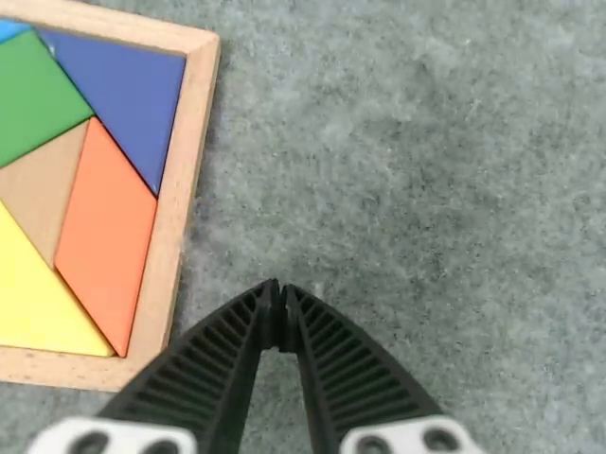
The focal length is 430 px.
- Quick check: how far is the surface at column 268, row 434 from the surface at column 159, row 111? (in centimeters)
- about 11.1 cm
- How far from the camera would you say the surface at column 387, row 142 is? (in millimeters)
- about 163 mm
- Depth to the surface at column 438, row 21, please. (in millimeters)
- about 176 mm
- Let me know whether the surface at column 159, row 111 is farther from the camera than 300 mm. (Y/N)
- N
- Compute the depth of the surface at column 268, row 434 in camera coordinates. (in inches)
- about 5.3 in
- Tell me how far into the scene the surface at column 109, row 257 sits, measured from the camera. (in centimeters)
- about 13.1 cm
